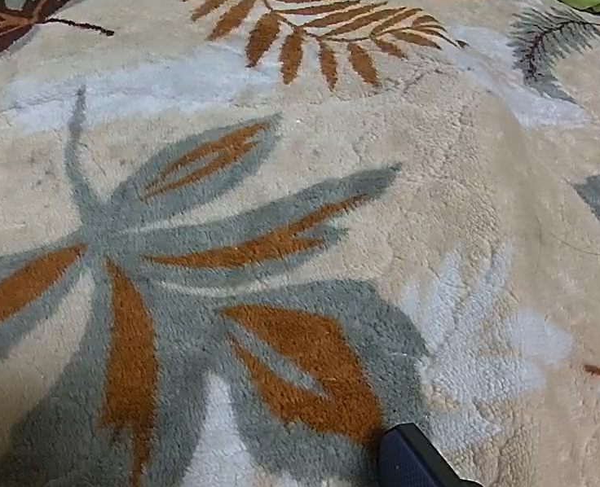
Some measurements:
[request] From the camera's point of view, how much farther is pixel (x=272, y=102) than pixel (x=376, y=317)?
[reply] Approx. 53 millimetres.
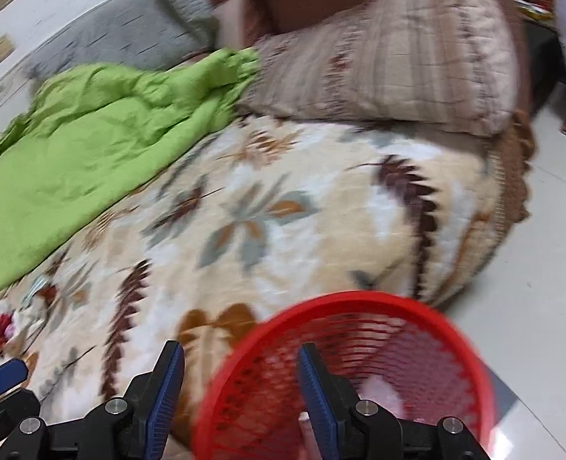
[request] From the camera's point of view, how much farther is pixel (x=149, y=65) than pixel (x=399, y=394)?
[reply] Approx. 577 millimetres.
